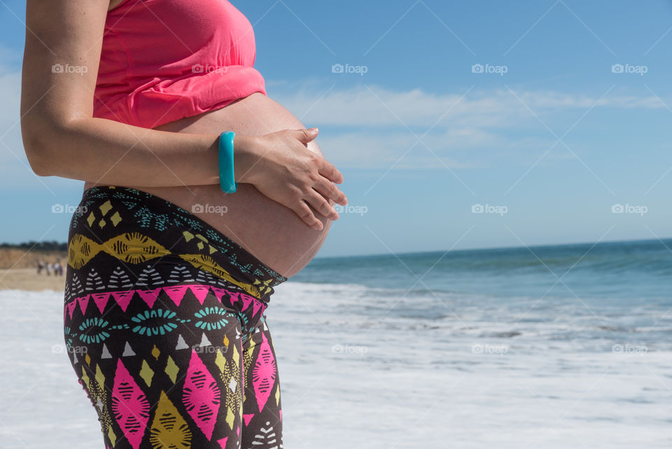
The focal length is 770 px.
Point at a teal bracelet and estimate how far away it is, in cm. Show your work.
Location: (226, 162)
Endpoints: (225, 131), (227, 192)
Apparent size = sqrt((227 - 225)^2 + (192 - 131)^2) = 61 px
Physical size ≈ 7.2 cm
Depth = focal length * physical size / apparent size = 770 * 7.2 / 61 = 90.9 cm
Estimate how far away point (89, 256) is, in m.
0.900
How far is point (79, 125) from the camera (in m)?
0.854
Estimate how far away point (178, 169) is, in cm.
88.5
